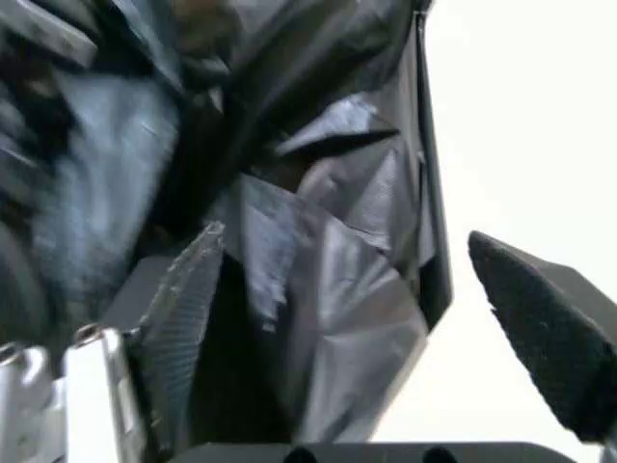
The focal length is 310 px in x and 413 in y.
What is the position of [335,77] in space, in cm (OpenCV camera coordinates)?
(2.0, -7.5, 20.0)

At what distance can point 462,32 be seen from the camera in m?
0.222

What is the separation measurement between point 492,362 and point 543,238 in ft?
0.266

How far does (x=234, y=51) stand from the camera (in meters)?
0.188

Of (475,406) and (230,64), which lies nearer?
(230,64)

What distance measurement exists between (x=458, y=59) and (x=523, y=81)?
0.148ft

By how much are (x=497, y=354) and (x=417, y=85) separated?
0.169 meters

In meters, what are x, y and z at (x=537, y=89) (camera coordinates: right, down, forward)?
(0.161, -0.075, 0.215)

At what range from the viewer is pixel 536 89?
8.46 inches

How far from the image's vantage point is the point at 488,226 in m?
0.235

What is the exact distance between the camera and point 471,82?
0.225 m

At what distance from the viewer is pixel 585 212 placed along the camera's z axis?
217mm

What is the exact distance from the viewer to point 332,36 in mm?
193

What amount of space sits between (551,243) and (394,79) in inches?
5.76

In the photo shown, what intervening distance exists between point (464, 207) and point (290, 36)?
0.518 feet

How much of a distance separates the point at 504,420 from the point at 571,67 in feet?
0.665

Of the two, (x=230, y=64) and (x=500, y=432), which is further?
(x=500, y=432)

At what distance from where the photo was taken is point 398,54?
208 mm

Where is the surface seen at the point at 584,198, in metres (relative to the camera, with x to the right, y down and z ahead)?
(0.195, -0.019, 0.216)

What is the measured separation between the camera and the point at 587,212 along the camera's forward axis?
0.712ft
